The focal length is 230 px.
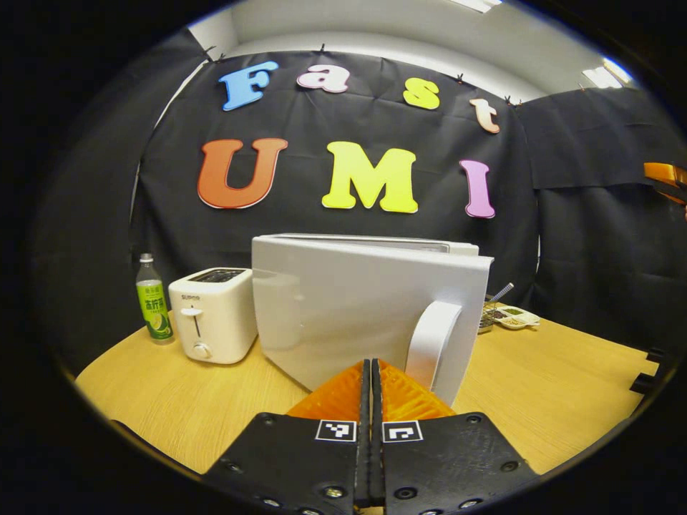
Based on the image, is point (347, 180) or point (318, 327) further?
point (347, 180)

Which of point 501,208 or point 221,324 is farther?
point 501,208

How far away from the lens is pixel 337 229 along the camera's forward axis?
71.3 cm

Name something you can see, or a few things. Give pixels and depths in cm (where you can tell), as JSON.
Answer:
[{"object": "white microwave", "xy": [351, 300], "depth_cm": 18.2}, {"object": "wooden table", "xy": [552, 386]}, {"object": "curved handle", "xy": [434, 340], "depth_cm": 11.5}, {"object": "green-labelled bottle", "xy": [153, 300]}, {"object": "divided food tray", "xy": [513, 316], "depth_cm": 49.7}, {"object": "white toaster", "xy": [214, 315], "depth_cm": 30.5}]

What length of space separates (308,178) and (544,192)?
105.9cm

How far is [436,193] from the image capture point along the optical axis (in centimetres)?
74.3

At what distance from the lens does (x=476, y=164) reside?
749 mm

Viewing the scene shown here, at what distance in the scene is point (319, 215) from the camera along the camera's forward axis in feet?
2.306

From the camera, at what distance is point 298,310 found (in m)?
0.237

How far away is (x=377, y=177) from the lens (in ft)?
2.349

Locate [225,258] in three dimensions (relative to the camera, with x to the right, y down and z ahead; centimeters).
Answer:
(-38.5, 0.2, 67.2)

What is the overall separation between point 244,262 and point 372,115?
741 millimetres

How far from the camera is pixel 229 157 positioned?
643 millimetres

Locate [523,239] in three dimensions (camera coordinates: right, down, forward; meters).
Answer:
(0.812, -0.102, 0.804)

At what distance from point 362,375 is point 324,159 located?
28.67 inches

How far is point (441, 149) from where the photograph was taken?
0.735 meters

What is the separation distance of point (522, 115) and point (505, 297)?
1.178 metres

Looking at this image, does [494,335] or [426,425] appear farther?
[494,335]
